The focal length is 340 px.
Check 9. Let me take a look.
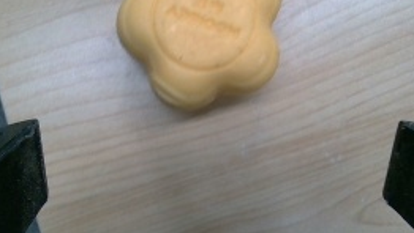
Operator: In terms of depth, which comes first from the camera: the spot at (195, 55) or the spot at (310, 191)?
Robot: The spot at (195, 55)
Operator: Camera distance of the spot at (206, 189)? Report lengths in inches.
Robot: 6.3 in
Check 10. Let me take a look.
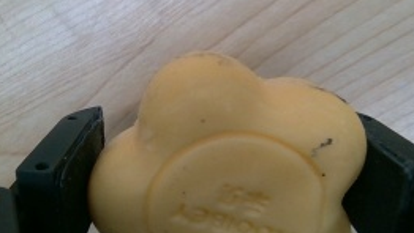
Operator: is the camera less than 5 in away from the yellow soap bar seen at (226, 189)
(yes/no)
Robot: Yes
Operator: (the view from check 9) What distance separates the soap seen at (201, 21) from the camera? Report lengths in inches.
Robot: 4.8 in
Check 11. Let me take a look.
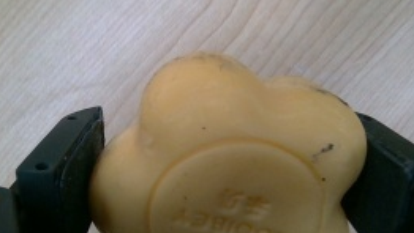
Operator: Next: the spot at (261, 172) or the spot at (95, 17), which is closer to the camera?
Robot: The spot at (261, 172)
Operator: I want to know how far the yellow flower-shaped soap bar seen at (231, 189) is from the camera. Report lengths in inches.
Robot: 2.4 in
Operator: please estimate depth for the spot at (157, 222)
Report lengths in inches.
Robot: 2.5 in
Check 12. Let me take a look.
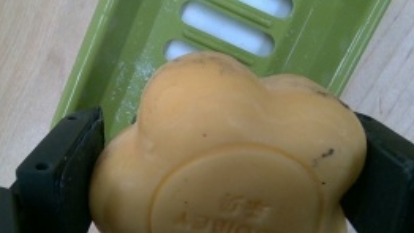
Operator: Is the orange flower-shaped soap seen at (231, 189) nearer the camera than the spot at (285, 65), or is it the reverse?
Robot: The orange flower-shaped soap seen at (231, 189)
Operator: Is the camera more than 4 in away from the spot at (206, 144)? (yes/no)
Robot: No
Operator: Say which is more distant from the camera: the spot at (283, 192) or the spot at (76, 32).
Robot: The spot at (76, 32)
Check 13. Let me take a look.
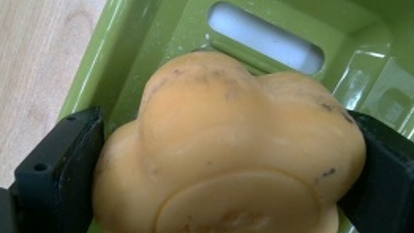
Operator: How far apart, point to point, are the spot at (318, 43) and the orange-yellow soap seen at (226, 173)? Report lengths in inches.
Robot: 2.9 in
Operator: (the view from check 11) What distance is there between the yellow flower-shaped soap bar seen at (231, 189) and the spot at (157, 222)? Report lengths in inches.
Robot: 0.6 in
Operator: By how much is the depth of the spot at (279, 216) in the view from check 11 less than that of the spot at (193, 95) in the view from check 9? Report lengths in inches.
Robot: 2.4 in
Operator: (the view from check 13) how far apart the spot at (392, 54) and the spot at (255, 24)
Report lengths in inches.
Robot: 1.7 in
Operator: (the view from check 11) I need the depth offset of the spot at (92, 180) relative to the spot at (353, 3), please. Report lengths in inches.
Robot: -3.5 in
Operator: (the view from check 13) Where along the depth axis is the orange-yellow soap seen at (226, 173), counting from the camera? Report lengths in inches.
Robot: 2.4 in
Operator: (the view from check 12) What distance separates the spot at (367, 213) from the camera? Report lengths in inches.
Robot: 3.0 in
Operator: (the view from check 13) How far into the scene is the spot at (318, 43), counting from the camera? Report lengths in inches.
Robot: 4.6 in
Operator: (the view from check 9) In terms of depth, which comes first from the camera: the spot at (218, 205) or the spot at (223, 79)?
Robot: The spot at (223, 79)
